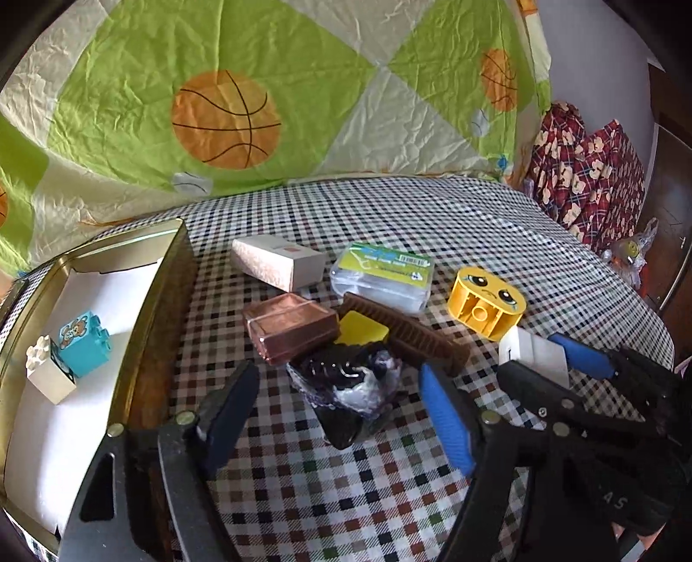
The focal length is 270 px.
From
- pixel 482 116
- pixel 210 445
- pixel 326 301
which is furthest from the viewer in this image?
pixel 482 116

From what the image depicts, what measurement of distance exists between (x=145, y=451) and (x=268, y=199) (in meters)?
0.364

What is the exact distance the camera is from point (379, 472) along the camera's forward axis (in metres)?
0.113

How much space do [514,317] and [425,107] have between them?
0.399 m

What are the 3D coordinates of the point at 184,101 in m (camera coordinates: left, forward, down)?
(0.203, 0.233, -0.256)

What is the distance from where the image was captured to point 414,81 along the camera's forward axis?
32.0 cm

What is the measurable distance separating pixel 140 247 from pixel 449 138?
531mm

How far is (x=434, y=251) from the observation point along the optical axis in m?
0.267

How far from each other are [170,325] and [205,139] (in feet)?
0.898

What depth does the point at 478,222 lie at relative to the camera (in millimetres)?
337

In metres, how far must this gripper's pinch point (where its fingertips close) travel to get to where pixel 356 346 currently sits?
0.024

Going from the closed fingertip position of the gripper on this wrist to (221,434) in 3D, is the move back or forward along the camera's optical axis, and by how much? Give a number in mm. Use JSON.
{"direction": "back", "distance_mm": 61}

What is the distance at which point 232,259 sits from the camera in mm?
221

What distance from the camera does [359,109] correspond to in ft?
1.095

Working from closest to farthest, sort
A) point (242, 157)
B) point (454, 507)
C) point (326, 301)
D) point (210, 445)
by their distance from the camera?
point (210, 445), point (454, 507), point (326, 301), point (242, 157)

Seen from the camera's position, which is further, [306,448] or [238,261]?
[238,261]

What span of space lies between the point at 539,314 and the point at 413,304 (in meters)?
0.137

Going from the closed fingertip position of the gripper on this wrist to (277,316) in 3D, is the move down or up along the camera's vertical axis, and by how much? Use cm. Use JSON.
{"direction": "up", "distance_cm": 2.4}

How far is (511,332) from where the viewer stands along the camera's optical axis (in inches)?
5.26

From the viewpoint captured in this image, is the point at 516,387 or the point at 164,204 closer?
the point at 516,387

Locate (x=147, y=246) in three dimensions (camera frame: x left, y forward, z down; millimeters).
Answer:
(199, 220, -51)

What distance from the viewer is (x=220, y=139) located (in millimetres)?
292

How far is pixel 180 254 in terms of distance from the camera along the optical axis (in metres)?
0.193

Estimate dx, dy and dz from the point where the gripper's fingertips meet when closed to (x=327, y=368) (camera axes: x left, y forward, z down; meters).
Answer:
(0.004, -0.022, -0.004)

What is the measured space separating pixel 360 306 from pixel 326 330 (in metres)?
0.054

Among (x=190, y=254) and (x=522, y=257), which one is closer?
(x=190, y=254)

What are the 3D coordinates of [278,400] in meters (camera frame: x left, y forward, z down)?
(0.035, 0.144, 0.061)
